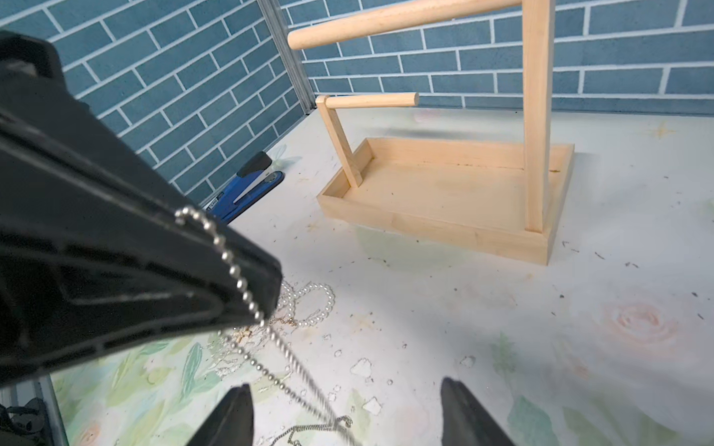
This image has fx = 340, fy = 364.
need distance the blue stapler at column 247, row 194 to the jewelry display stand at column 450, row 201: Straight line: 36.1 centimetres.
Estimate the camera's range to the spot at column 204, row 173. The spot at column 204, row 173 sits about 74.8 centimetres away.
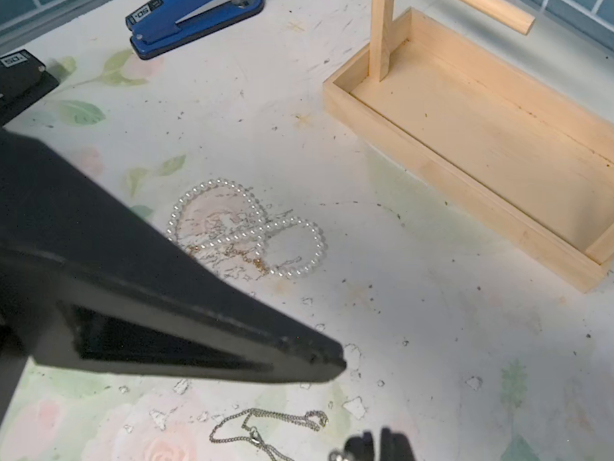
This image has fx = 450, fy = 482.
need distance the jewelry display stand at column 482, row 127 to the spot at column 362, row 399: Straight line: 28.6 centimetres.
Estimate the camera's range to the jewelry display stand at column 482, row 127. The jewelry display stand at column 482, row 127 sits about 45.8 centimetres away.
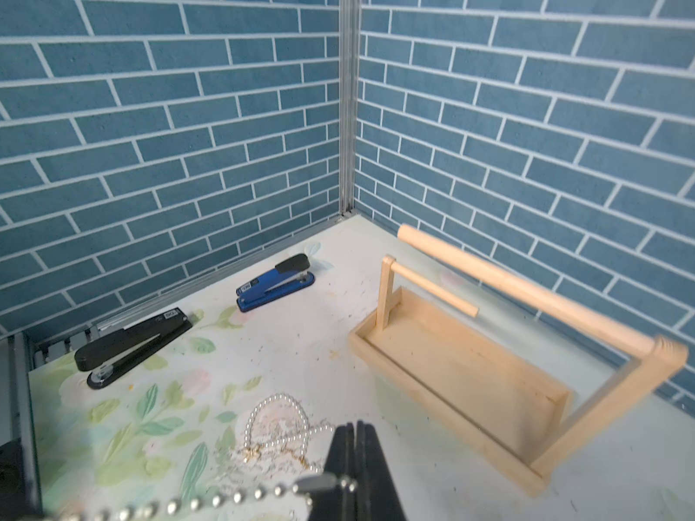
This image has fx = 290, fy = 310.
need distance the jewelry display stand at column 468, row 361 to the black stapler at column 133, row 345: Straight line: 53.8 centimetres.
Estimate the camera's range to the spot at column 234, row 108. The spot at column 234, row 108 sits about 57.3 centimetres away.
